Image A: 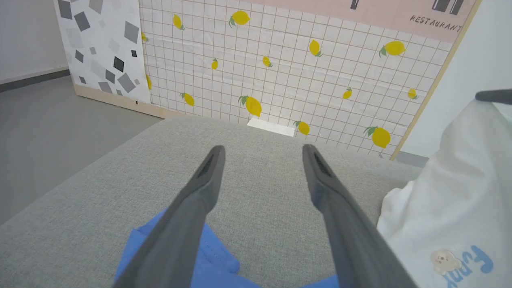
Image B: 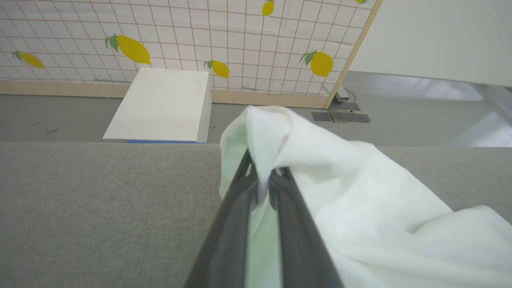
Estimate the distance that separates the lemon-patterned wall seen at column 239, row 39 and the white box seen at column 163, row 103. 29.1 cm
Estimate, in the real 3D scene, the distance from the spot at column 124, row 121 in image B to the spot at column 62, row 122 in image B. Straight line: 35.6 cm.
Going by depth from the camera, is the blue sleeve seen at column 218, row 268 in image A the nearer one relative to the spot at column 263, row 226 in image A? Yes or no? Yes.
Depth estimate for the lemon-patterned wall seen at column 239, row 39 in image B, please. The lemon-patterned wall seen at column 239, row 39 in image B sits about 57.5 cm away.
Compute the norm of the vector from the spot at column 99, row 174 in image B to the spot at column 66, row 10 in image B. I'd say 58.4 cm.
